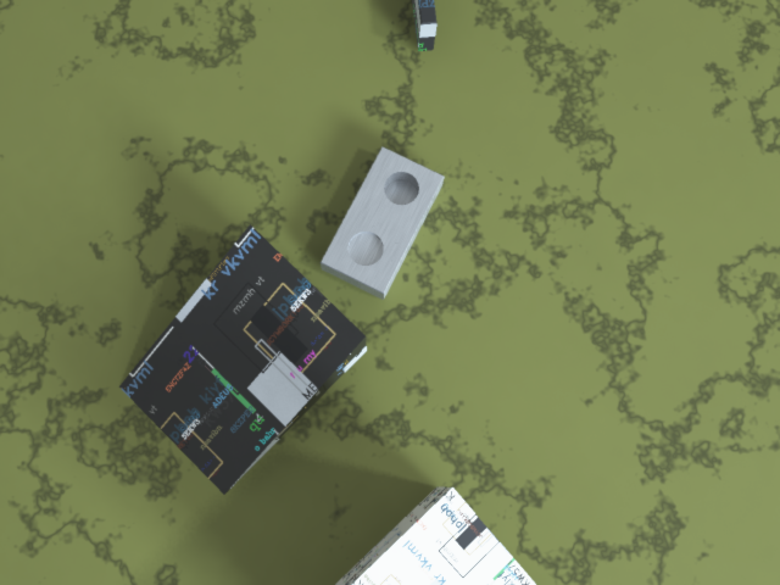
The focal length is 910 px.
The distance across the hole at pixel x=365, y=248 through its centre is 1.9 centimeters.
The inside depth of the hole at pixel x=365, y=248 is 0.4 centimeters.
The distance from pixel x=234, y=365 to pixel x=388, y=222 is 11.0 centimeters.
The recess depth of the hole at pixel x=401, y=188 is 1.4 centimeters.
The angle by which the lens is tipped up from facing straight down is 12 degrees.
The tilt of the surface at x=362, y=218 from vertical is 90 degrees.
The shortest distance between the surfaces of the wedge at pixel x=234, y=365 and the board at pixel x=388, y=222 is 1.5 centimeters.
